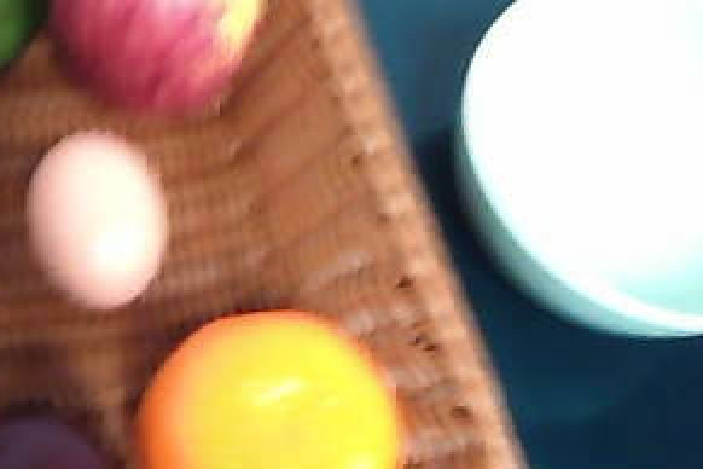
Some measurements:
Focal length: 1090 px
Operator: If you nudge a selection box from the egg seen at (97, 213) to the orange seen at (269, 419) on this image using arrow keys, do you press right or left?
Robot: Right
Operator: In which direction, leftward or rightward from the camera, would a sideways sweep of the orange seen at (269, 419) bring it into contact with the egg seen at (97, 213)?
Robot: Leftward
